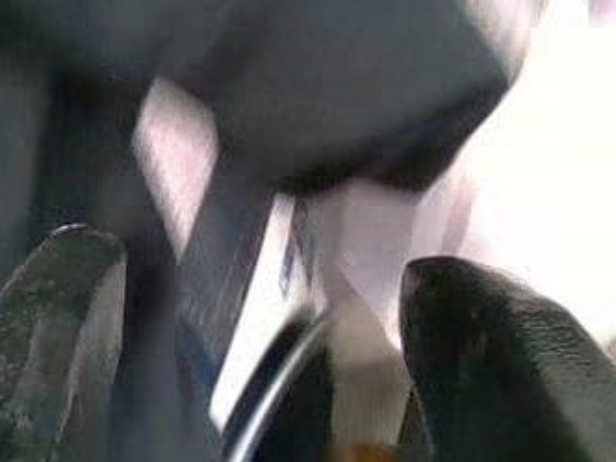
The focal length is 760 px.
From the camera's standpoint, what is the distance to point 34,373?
0.063 m

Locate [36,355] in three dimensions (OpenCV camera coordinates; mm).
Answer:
(-24, 11, 65)

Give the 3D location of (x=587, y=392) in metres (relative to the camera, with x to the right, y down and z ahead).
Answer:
(0.024, 0.014, 0.068)

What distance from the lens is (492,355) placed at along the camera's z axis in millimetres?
77

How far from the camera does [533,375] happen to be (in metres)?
0.071

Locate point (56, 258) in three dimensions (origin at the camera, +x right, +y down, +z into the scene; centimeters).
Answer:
(-2.8, 0.3, 8.0)

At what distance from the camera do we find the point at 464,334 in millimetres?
83

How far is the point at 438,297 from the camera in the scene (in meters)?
0.090

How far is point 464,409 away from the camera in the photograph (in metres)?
0.082

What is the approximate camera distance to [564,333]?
75 millimetres

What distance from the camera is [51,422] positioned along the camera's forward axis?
0.060 m

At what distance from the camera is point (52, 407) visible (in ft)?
0.200
